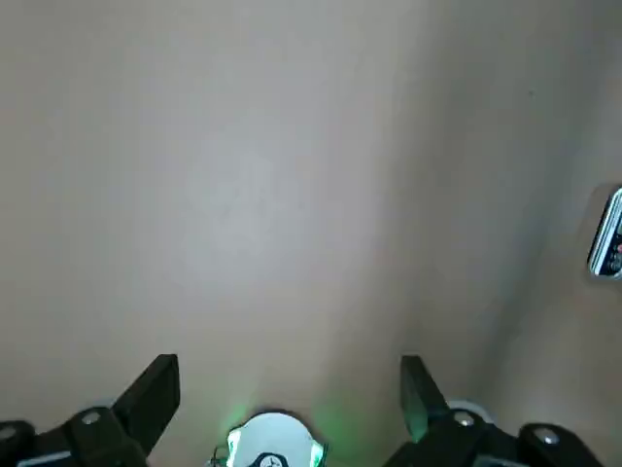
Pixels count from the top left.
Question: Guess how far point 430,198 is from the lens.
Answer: 60.7 cm

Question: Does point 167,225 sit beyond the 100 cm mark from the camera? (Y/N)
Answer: N

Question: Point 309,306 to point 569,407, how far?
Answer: 52.1 cm

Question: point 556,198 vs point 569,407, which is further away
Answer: point 569,407

